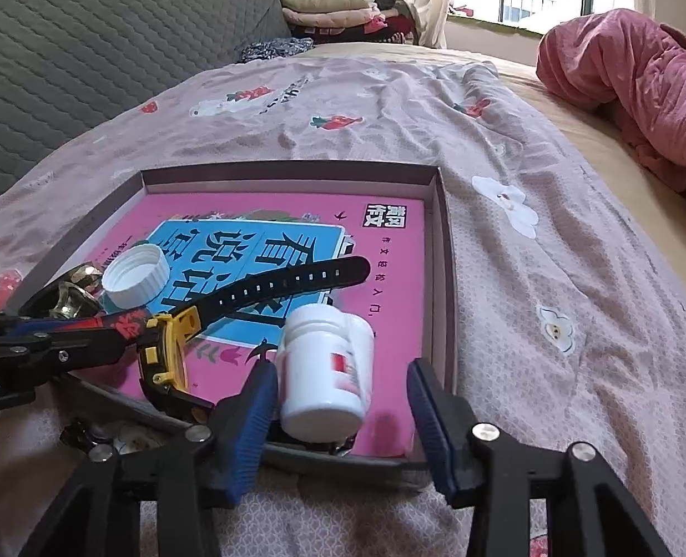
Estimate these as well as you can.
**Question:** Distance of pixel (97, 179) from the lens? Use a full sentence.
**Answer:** Relative to the camera, pixel (97, 179) sits at a depth of 36.2 centimeters.

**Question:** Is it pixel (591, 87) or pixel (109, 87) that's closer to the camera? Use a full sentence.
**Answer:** Between pixel (591, 87) and pixel (109, 87), the one closer to the camera is pixel (591, 87).

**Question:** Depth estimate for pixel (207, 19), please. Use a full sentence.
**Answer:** The depth of pixel (207, 19) is 90.1 centimeters.

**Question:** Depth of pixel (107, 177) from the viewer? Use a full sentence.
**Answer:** The camera is separated from pixel (107, 177) by 36.6 centimeters.

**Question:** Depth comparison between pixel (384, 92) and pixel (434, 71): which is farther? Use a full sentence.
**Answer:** Measured from the camera, the farther of pixel (384, 92) and pixel (434, 71) is pixel (434, 71).

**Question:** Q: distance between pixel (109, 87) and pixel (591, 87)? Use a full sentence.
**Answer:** A string stretched from pixel (109, 87) to pixel (591, 87) would measure 117.4 centimeters.

